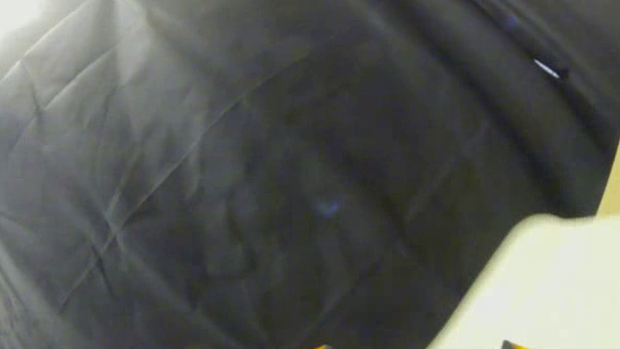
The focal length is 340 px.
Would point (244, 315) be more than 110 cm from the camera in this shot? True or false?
false

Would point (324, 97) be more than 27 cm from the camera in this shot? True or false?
true

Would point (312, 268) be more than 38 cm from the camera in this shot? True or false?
true

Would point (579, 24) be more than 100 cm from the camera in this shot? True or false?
false

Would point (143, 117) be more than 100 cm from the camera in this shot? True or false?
false

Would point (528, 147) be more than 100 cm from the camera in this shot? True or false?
false

